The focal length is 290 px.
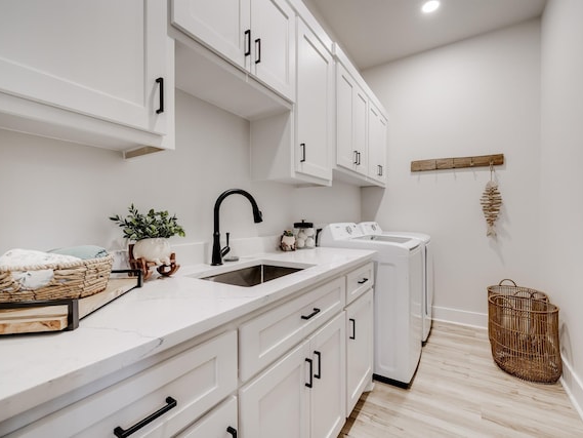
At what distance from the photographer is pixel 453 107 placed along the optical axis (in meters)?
2.97

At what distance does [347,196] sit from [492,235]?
1.47m

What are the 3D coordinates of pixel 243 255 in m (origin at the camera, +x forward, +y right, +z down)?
(1.68, -0.28, 0.21)

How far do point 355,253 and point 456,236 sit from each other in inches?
71.1

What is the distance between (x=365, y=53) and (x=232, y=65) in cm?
260

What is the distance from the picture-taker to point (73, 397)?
467mm

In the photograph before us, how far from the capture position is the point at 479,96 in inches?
113

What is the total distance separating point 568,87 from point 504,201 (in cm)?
112

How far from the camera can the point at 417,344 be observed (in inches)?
82.9

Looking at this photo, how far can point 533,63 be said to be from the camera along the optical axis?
2613 millimetres

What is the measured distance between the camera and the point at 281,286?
3.08ft

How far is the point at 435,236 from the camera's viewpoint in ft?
10.0

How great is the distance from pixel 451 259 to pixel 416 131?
1432 millimetres

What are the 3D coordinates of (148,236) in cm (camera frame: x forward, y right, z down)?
(107, -52, 6)

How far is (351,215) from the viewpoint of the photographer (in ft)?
10.7

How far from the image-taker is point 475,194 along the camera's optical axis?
9.33 ft

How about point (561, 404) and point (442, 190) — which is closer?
point (561, 404)

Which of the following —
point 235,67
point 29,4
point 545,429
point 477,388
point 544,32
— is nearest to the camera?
point 29,4

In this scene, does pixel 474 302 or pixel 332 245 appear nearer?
pixel 332 245

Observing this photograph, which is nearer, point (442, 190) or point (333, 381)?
point (333, 381)

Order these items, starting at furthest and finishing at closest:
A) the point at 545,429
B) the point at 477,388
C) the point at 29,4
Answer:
the point at 477,388, the point at 545,429, the point at 29,4

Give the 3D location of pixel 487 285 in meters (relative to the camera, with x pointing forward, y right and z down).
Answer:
(2.81, 1.96, 0.66)

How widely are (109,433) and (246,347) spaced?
352mm
